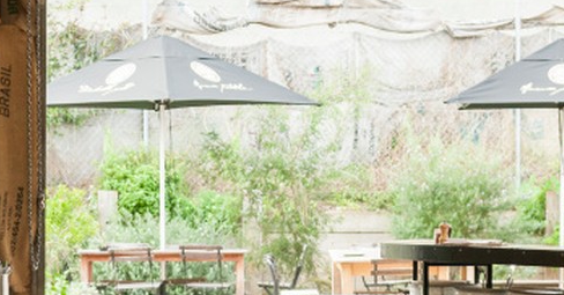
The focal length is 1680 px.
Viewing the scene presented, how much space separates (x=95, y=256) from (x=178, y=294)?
56.9 inches

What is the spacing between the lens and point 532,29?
16.0 metres

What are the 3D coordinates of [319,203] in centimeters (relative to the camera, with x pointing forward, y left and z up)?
(1545, -34, -51)

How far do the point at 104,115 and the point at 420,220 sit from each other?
319 cm

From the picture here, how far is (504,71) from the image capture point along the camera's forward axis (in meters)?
12.6

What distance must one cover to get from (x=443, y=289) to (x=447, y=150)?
8.39 metres

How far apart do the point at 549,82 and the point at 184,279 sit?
11.5 ft

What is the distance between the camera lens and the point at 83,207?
15.3 metres

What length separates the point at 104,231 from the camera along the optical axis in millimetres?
15300

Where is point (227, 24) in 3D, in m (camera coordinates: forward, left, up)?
(15.82, 0.52, 1.15)

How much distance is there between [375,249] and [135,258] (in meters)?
1.96

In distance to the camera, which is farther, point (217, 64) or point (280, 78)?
point (280, 78)

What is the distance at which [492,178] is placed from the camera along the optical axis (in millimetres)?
15007

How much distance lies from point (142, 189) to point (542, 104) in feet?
15.4

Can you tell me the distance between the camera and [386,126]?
15.9m

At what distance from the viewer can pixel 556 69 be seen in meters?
12.3

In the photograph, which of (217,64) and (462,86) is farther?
(462,86)

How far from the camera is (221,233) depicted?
15.3m

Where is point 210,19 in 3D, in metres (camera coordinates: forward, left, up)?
(15.83, 0.67, 1.21)

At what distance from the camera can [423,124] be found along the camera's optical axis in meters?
15.9
